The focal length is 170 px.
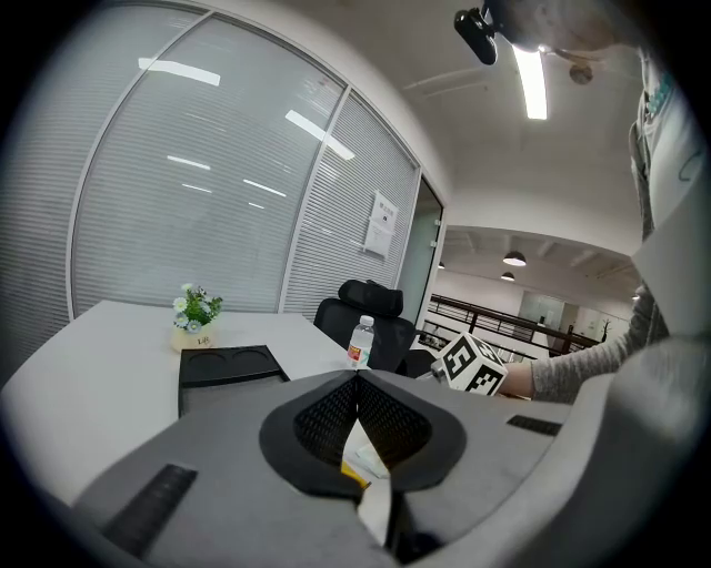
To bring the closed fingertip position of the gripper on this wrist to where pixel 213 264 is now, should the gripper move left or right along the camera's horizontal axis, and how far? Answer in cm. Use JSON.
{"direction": "left", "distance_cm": 68.4}

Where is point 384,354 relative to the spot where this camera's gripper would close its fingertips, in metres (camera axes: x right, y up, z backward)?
(0.129, -0.295, -0.672)

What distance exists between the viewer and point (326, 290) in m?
1.136

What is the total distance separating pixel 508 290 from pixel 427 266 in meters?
3.425

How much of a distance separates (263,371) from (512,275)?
17.863 ft

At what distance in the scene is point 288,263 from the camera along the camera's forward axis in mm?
892

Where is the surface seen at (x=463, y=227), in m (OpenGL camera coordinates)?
(1.633, 0.859, -2.242)

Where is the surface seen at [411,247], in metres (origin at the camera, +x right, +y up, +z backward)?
(0.838, 0.555, -2.471)

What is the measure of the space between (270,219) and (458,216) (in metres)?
2.582

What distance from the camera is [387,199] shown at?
1372 mm

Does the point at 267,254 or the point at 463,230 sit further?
the point at 463,230

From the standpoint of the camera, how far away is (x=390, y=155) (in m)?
1.298

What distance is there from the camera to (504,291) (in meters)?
3.747

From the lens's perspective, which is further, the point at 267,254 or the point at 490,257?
the point at 490,257

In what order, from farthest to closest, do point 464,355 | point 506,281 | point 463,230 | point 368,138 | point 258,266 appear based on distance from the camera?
point 506,281
point 463,230
point 368,138
point 258,266
point 464,355

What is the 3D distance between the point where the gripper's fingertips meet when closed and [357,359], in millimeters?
410

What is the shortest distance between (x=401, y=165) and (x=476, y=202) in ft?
5.055

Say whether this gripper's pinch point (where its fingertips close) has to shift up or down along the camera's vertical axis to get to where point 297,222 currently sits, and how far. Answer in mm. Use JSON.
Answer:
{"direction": "up", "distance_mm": 398}

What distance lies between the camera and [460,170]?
2.286m

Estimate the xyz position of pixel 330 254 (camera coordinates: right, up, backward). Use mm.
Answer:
(-177, 198, -1105)

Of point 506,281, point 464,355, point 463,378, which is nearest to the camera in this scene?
point 463,378

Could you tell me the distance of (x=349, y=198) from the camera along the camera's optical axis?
1107 mm

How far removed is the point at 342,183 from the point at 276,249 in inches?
25.01

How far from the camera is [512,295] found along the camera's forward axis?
359.6 cm

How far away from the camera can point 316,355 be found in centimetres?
55.9

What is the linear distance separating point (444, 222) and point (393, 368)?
2.399 meters

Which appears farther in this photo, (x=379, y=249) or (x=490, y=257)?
(x=490, y=257)
